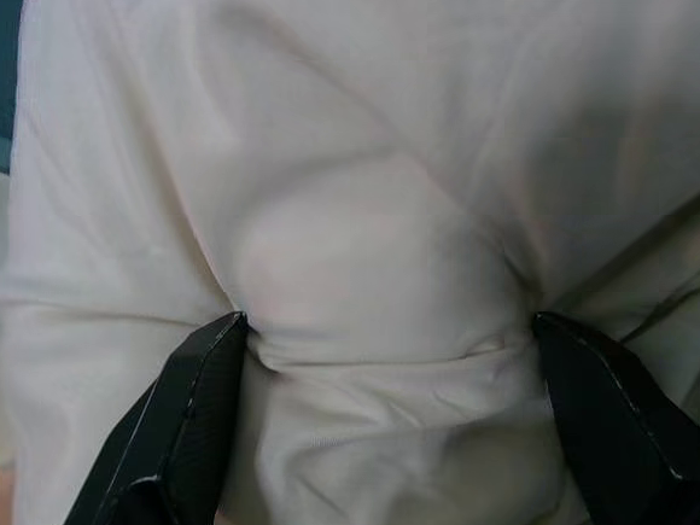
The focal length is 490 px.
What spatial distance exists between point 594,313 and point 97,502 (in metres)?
0.09

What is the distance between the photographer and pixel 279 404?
0.10 metres

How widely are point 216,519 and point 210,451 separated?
0.02 meters

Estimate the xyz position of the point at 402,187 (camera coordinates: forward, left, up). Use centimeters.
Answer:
(8.2, -0.9, 1.3)

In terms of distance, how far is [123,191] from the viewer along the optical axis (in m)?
0.10

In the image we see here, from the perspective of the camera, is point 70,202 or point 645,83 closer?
point 645,83

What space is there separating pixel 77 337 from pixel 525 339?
0.10 meters

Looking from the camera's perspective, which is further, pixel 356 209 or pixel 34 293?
pixel 34 293

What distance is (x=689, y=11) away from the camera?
69 millimetres

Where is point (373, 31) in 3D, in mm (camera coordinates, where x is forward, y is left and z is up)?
(74, -3, 35)

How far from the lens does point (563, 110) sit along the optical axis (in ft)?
0.24

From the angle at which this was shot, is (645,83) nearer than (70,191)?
Yes

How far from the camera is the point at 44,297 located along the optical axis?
116 millimetres

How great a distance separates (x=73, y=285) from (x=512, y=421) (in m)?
0.10

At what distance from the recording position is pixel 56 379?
0.359 ft

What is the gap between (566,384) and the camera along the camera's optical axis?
0.296ft

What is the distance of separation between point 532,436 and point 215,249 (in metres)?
0.07

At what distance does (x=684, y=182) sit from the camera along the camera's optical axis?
0.08 meters

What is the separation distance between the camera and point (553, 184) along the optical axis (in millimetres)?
80

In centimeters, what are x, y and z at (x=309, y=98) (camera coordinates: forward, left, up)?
(8.2, 0.7, 2.7)

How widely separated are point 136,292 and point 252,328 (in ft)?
0.09
